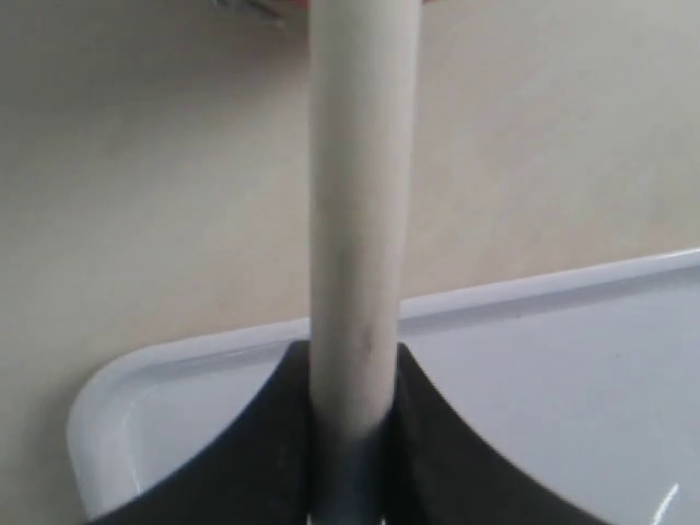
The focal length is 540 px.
From the viewpoint of this photo, the spot at (410, 363) is 0.10 m away.
The z-distance from the camera to the spot at (53, 295) is 0.18 m.
By my estimate, the tray located at (548, 361) is 0.21 m from the camera.
Of the spot at (358, 481) and the spot at (461, 267), the camera is farther from the spot at (461, 267).
The straight-line distance between the tray located at (548, 361) and the spot at (358, 481) is 0.14 m.
The camera sees the spot at (566, 244) at a depth of 0.20 m.
